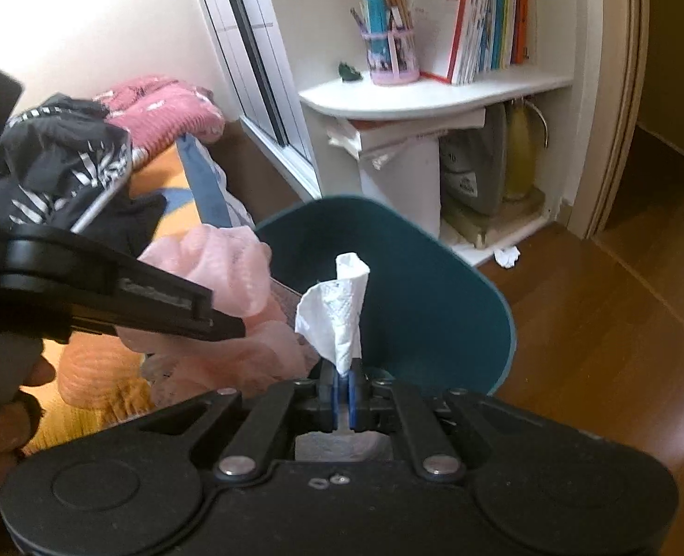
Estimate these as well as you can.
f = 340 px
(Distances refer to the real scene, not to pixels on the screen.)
The spot at pixel 358,18 and the spot at pixel 575,277 are 72.6 centimeters apart.
The distance from the camera to the spot at pixel 237,85 minus the distance to the spot at pixel 575,277 comes out to 59.9 centimeters.
The z-distance from the camera to the spot at pixel 512,138 is 65.1 centimeters.
The scene depth at the spot at pixel 231,47 is 103.5 centimeters.
The depth of the spot at pixel 298,201 is 108.6 centimeters.
The range from the camera to the spot at pixel 159,156 is 59.3 centimeters.
